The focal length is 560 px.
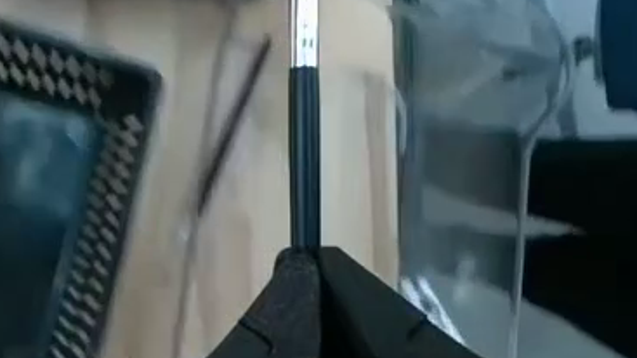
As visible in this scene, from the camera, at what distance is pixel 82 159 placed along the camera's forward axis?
0.854 ft

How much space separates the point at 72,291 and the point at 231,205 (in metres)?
0.09

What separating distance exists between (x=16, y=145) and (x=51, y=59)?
0.05 meters

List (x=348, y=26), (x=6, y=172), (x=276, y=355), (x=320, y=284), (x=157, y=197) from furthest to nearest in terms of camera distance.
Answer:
(x=348, y=26), (x=157, y=197), (x=6, y=172), (x=320, y=284), (x=276, y=355)

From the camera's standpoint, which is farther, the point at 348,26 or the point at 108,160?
the point at 348,26

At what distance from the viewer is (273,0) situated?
1.034ft

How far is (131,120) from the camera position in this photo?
0.810ft

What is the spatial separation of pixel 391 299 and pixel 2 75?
22.2cm

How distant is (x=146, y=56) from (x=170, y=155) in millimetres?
52

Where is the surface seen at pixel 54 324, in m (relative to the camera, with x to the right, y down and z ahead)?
(-0.123, 0.068, 0.250)

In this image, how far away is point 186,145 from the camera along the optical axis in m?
0.29

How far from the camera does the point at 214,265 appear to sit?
293mm

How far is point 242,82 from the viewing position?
0.997 feet

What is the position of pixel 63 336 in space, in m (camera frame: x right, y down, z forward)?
(-0.116, 0.072, 0.245)

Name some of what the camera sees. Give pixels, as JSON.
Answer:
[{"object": "thin dark brush", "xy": [302, 63]}]

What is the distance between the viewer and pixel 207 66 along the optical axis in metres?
0.29

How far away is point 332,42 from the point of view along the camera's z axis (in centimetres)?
33.5

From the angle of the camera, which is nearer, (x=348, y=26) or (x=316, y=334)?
(x=316, y=334)
